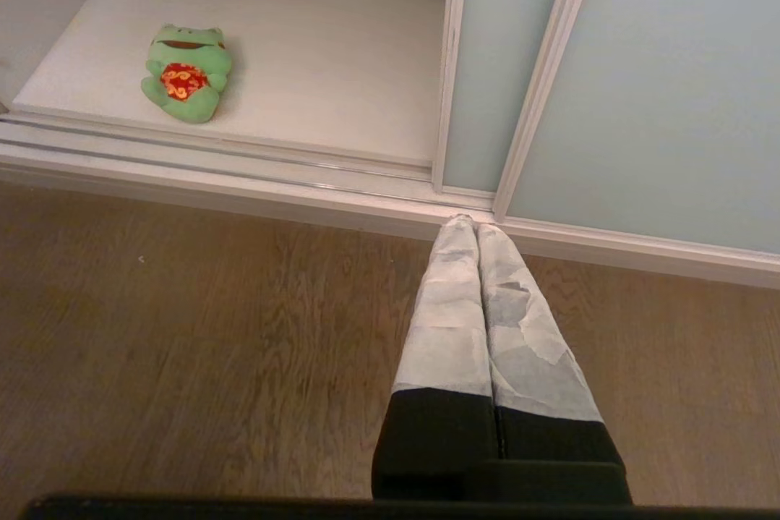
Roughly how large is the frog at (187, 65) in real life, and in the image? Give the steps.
True size ≈ 15.5 cm
Opposite edges: (175, 117), (197, 28)
Size in pixels = √((197 - 175)² + (117 - 28)²) = 92 px
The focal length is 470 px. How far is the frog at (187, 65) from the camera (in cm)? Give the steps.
Distance = focal length × true size / size in pixels = 470 × 15.5 / 92 = 79.2 cm
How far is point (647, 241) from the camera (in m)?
0.715
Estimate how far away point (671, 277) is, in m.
0.790
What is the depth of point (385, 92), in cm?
81.9
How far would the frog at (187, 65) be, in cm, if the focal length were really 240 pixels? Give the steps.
Distance = focal length × true size / size in pixels = 240 × 15.5 / 92 = 40.4 cm
